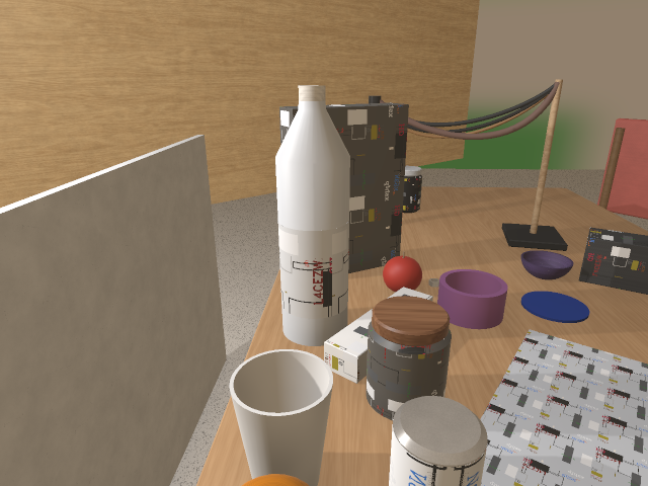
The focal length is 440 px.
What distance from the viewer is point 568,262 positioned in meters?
0.742

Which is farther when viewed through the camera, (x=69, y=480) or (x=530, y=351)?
(x=69, y=480)

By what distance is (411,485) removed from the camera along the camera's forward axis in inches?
9.61

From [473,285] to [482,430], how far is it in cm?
43.7

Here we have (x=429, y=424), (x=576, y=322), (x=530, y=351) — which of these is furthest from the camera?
(x=576, y=322)

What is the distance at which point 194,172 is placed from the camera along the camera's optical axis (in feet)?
4.221

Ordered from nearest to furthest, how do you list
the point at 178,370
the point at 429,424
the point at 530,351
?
the point at 429,424 < the point at 530,351 < the point at 178,370

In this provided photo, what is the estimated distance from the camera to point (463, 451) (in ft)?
0.766

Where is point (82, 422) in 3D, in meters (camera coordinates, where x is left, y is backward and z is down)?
(0.418, -0.762, 0.311)

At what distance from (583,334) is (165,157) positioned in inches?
37.29

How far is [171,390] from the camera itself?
114.4 cm

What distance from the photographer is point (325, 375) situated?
35.4 cm

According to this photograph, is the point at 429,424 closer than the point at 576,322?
Yes

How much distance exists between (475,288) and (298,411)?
43.3 cm

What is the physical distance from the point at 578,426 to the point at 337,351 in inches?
9.77

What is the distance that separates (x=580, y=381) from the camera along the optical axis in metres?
0.492

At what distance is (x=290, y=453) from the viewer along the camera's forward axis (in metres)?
0.322

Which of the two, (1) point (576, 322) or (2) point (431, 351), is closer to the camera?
(2) point (431, 351)

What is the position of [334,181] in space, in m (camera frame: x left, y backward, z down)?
(-0.012, -0.492, -0.068)

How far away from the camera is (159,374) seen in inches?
42.08

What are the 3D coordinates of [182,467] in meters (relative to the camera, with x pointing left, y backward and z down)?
(0.383, -1.195, 0.609)

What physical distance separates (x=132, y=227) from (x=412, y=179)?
64.5 centimetres

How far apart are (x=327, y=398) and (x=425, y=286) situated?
1.405 feet
